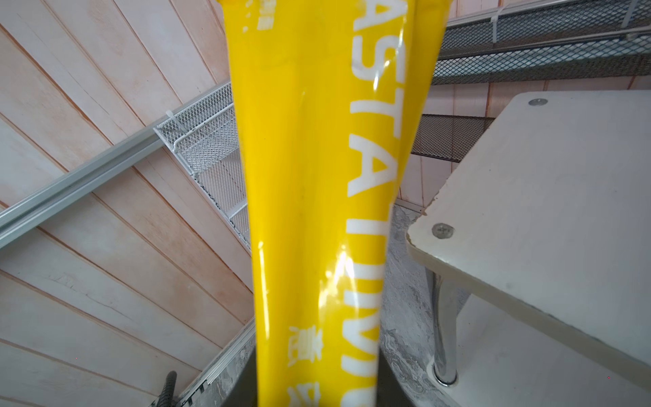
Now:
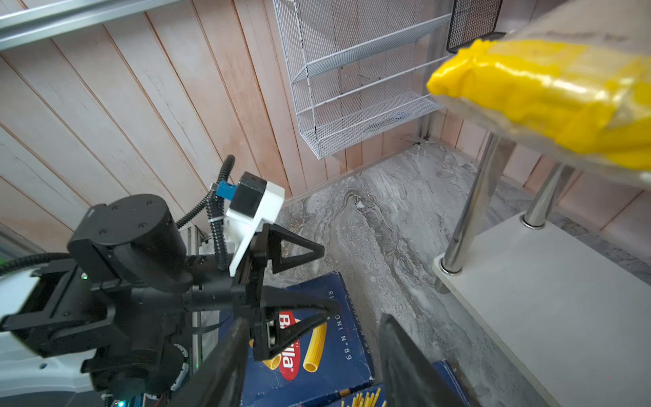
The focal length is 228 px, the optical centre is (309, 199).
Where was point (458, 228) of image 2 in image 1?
[438, 354]
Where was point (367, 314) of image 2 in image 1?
out of view
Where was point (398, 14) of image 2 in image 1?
hidden
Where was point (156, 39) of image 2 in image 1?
[56, 241]
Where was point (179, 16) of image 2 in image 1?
[77, 207]
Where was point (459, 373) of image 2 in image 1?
out of view
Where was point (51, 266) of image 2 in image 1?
moved
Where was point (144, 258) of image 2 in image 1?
moved
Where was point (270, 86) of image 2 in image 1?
[203, 223]
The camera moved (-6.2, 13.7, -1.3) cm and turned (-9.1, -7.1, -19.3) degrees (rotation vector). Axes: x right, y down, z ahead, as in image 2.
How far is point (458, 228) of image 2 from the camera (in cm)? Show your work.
In image 1: (438, 354)
Lens distortion: small, but non-square pixels can throw off triangulation
Depth by eye ~ 28.4 cm
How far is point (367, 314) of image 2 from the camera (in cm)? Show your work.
In image 1: out of view, so can't triangulate
Depth by eye ~ 38.0 cm
